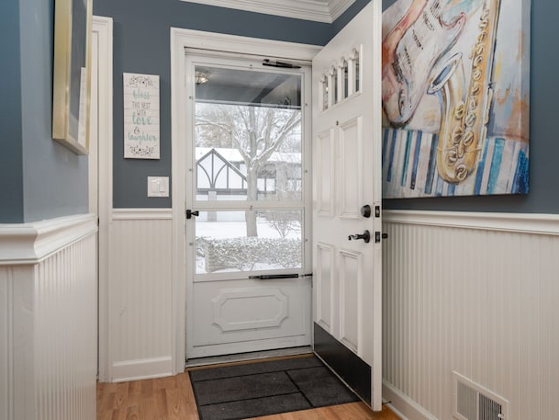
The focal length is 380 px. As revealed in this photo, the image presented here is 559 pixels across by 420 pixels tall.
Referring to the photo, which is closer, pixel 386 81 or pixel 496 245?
pixel 496 245

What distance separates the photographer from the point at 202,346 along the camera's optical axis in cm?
253

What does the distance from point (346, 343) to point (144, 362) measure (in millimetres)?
1210

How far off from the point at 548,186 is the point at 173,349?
2.10 metres

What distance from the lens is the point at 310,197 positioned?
8.91ft

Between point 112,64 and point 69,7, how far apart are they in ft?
4.51

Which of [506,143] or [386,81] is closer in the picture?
[506,143]

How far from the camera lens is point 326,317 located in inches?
93.9

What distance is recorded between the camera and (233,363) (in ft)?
8.17

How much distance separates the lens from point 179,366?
93.0 inches

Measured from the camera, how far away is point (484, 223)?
1412mm

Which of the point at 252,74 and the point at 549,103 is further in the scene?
the point at 252,74

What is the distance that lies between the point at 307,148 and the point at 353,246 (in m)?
0.97

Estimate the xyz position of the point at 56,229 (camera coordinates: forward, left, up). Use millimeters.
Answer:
(834, 489, -42)

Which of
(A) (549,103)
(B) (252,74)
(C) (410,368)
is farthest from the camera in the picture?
(B) (252,74)

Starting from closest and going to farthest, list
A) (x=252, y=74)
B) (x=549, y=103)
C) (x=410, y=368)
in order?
(x=549, y=103), (x=410, y=368), (x=252, y=74)

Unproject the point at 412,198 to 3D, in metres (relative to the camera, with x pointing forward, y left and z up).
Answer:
(1.81, -0.63, 0.06)

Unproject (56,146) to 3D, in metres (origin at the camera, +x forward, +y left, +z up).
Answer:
(0.97, 0.57, 0.16)

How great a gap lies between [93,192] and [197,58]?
1.07m

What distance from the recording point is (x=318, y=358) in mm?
2543

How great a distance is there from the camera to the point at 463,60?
1.48 meters

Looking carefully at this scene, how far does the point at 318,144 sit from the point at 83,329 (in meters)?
1.73

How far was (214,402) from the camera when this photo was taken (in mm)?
2015
